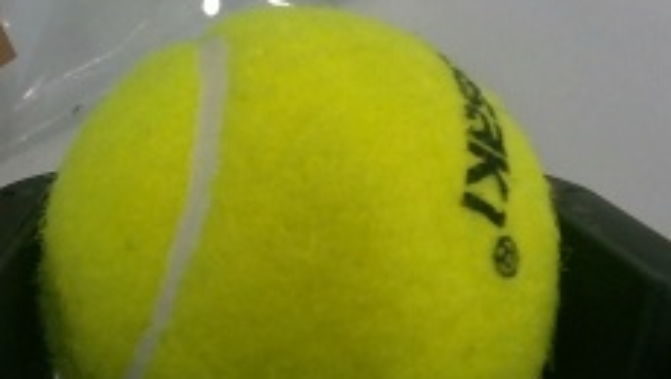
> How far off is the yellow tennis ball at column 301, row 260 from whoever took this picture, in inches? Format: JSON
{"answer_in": 2.5}
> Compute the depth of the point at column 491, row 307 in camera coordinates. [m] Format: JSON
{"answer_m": 0.069}
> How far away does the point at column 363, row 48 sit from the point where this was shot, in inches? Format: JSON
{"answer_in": 2.9}
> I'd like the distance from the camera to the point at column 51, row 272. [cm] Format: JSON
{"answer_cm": 7.4}
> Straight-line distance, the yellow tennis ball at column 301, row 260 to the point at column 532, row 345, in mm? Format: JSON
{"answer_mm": 29}
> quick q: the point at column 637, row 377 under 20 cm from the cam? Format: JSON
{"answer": true}
